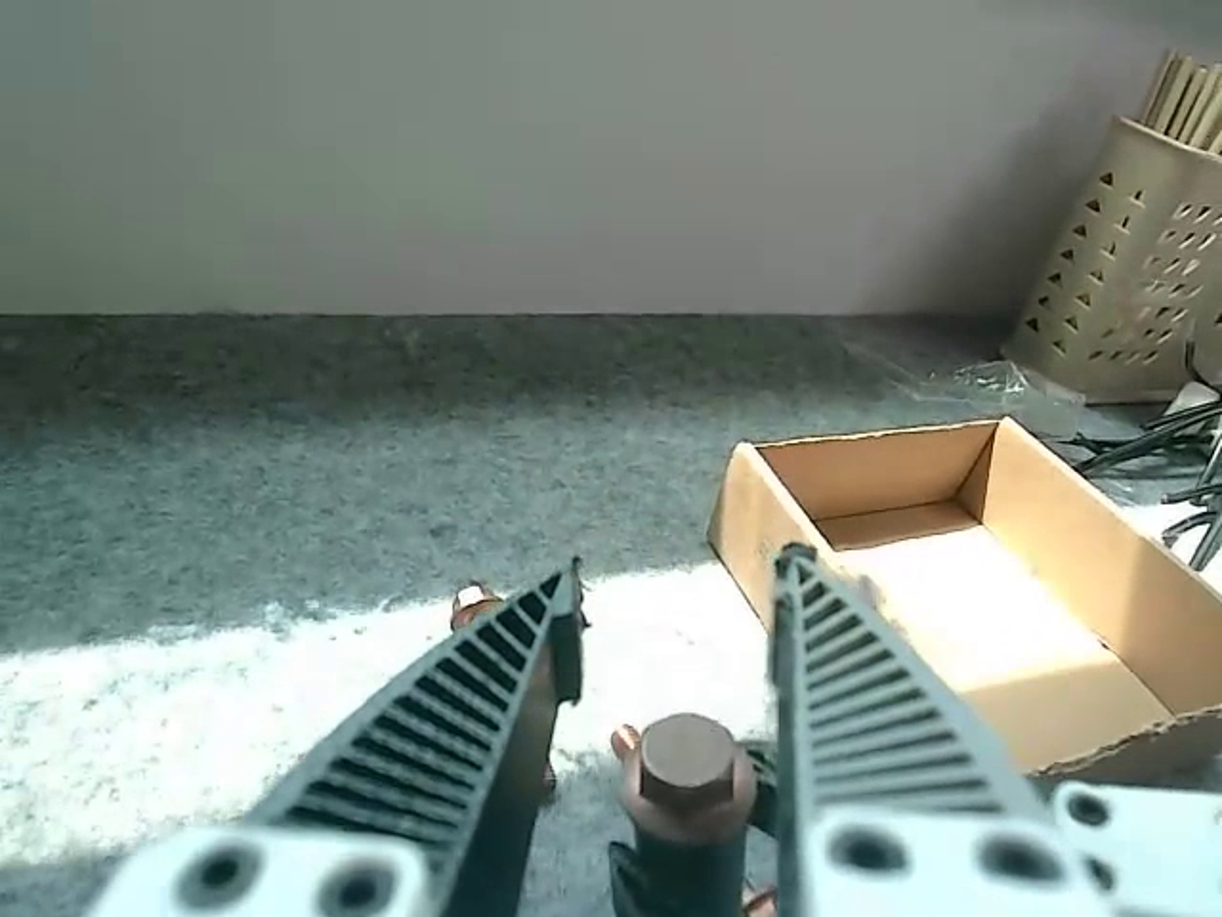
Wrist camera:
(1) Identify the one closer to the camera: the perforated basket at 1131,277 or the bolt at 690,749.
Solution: bolt
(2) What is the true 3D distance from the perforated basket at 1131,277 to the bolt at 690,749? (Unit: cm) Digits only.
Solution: 47
